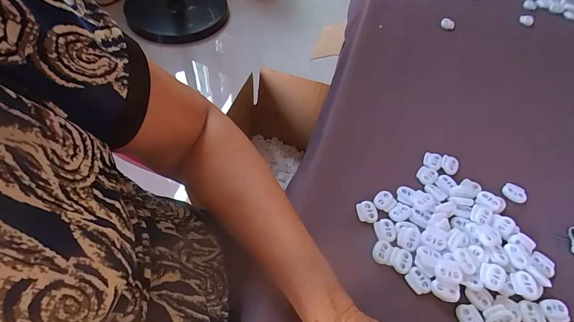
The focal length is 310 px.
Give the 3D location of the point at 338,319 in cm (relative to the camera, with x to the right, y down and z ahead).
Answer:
(3.3, 10.4, 20.9)

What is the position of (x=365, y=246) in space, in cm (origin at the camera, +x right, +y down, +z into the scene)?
(7.3, 8.0, 30.1)

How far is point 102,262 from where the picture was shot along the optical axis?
176 millimetres

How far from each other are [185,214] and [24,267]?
0.196 m

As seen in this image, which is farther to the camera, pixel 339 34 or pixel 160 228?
pixel 339 34

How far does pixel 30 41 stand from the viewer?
0.149m

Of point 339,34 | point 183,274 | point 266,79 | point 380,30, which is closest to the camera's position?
point 183,274

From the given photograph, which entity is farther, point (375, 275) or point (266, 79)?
point (266, 79)

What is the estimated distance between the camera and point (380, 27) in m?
0.503

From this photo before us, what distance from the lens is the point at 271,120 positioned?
85.9 centimetres

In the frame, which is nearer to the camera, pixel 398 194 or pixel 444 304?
pixel 444 304

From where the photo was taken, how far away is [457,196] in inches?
12.79

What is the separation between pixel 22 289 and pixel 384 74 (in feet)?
1.685

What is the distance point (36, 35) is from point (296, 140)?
2.530ft

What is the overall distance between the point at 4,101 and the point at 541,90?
629 millimetres

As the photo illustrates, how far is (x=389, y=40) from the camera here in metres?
0.513

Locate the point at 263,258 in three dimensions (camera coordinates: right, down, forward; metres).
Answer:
(-0.020, 0.078, 0.252)

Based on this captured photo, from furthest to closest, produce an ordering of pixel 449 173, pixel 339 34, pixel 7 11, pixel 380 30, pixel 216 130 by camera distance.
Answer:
pixel 339 34 → pixel 380 30 → pixel 449 173 → pixel 216 130 → pixel 7 11

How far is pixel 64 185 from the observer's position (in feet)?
0.553

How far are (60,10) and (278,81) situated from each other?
0.626 metres

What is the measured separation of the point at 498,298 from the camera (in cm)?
28.4

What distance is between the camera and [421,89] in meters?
0.541

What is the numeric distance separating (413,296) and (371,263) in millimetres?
42
